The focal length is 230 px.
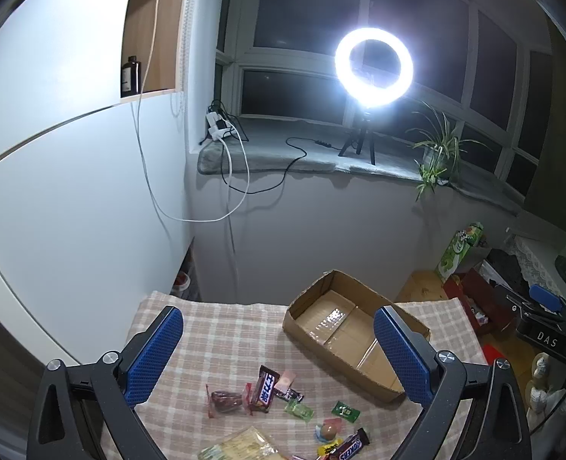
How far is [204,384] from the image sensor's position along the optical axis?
0.31 meters

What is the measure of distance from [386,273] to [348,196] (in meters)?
0.45

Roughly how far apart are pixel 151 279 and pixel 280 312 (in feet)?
1.04

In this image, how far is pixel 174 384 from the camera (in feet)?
0.98

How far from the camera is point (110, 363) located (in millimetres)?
55

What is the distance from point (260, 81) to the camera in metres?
1.19

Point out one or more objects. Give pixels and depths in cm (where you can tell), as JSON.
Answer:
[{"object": "flat cracker pack", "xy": [241, 455]}, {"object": "green candy", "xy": [345, 410], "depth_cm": 29.3}, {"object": "empty cardboard box", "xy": [343, 323], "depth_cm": 44.3}, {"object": "potted plant", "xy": [435, 151], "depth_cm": 67.3}, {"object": "dark red packet", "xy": [226, 401], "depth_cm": 27.5}, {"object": "round sweet", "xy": [327, 430], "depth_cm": 25.8}]

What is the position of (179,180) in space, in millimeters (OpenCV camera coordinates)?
(-305, -148, 637)

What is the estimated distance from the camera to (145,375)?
6.3 cm

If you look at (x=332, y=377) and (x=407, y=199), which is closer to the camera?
(x=332, y=377)

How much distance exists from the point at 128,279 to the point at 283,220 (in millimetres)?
540

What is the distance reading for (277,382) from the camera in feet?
1.06

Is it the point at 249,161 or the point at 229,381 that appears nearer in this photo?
the point at 229,381

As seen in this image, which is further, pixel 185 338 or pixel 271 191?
pixel 271 191

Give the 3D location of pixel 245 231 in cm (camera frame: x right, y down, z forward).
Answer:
(-13.4, 0.5, 83.2)

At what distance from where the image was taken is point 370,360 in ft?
1.23

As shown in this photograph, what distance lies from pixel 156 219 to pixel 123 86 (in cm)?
37.7

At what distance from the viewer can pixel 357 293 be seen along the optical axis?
47.2cm
